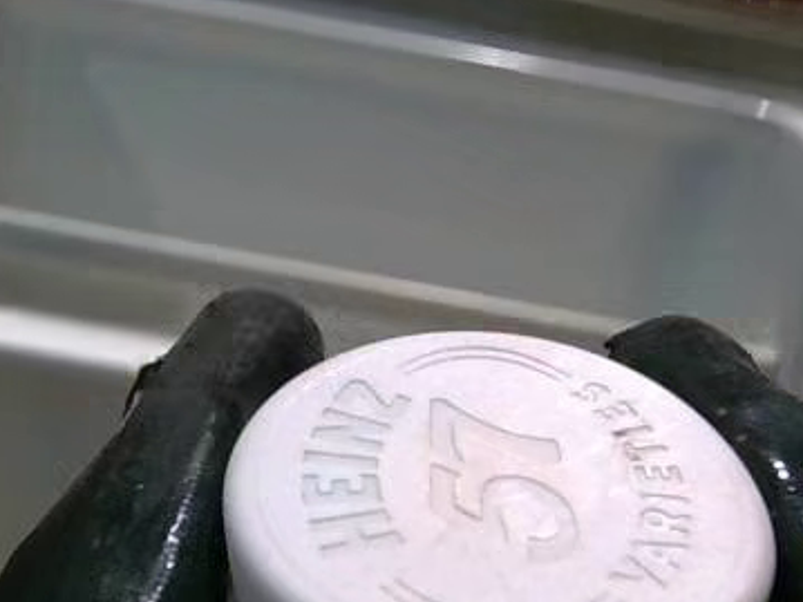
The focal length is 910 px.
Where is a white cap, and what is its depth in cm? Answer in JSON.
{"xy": [502, 551], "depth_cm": 5.9}
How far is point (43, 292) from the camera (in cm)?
33.5
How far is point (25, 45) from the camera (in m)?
0.359
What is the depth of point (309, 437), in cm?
6.6
